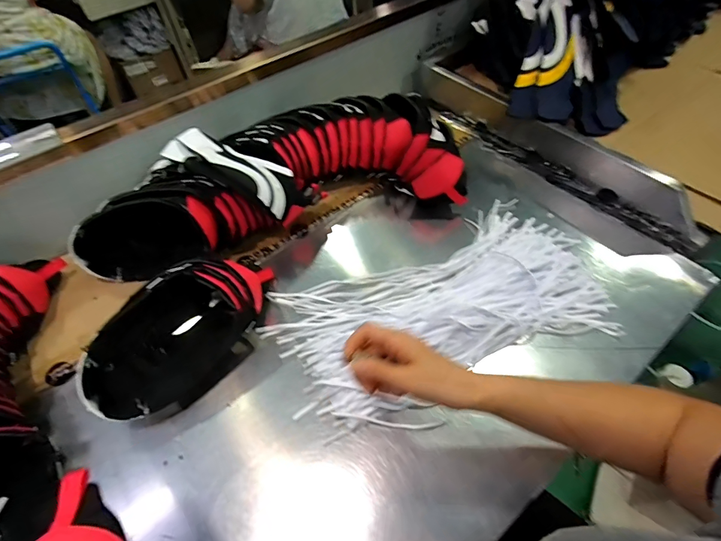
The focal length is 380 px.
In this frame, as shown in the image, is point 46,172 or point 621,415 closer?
point 621,415

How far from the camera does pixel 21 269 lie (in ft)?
1.838

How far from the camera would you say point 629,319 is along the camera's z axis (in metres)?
0.532

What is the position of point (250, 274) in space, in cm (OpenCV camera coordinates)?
(-16.2, 0.6, 55.3)

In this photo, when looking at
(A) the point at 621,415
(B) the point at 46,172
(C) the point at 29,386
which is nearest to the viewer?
(A) the point at 621,415

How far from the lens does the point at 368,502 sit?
428 millimetres

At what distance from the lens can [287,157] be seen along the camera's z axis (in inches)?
25.41

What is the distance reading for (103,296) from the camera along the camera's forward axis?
0.599 meters

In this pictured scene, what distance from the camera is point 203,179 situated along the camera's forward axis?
0.568 metres

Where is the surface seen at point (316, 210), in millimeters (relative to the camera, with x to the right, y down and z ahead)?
(-82, -112, 698)

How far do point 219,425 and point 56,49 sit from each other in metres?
1.851

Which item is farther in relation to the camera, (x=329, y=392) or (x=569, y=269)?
(x=569, y=269)

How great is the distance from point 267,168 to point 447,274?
12.91 inches

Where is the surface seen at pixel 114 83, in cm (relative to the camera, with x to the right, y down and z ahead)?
(-138.5, -105.4, 211.8)

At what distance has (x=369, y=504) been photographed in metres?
0.428

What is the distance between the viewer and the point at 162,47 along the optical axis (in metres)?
2.156

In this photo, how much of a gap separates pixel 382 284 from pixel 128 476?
0.404 metres

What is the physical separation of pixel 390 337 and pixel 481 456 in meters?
0.207

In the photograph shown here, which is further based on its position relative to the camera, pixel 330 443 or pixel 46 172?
pixel 46 172

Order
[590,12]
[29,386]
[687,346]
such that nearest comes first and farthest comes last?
[29,386] → [590,12] → [687,346]

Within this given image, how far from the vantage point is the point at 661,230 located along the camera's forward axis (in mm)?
615

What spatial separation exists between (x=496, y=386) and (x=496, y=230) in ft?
1.183

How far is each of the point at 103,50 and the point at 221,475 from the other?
7.957ft
